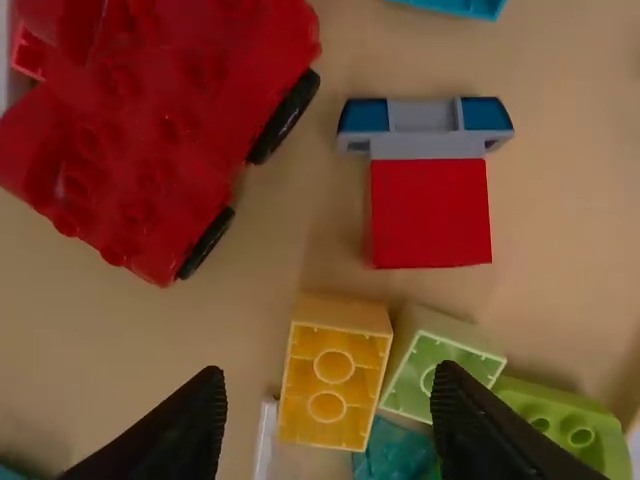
[INFO] 3D distance between the red block seen at (430, 204) and the light green block seen at (574, 420): 9.9 centimeters
[INFO] the red block seen at (430, 204) breadth: 3.3 centimeters
[INFO] the light green block seen at (574, 420) depth from viewpoint: 13.8 centimeters
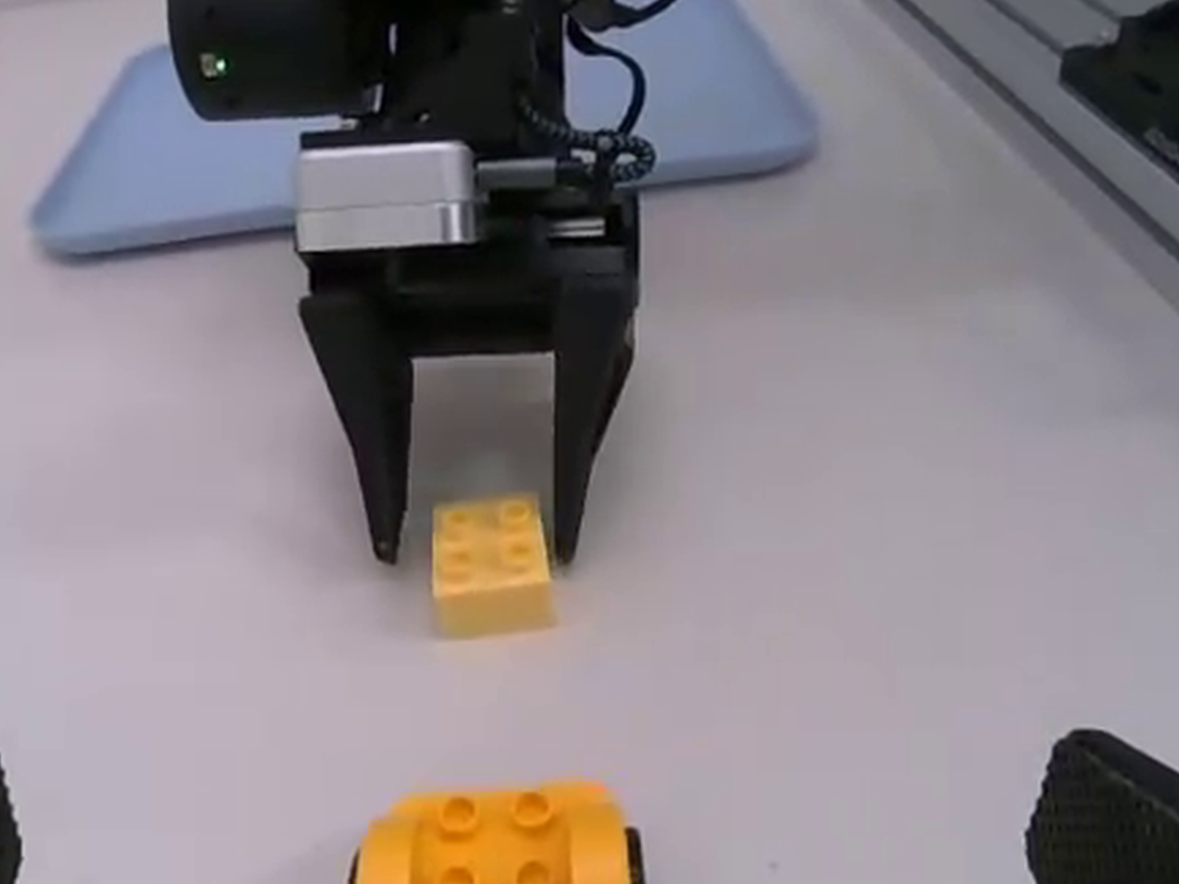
[INFO] the pale yellow studded block seen at (488, 544) breadth: 3.2 centimeters
[INFO] the pale yellow studded block seen at (488, 544) depth from viewpoint: 30.0 centimeters
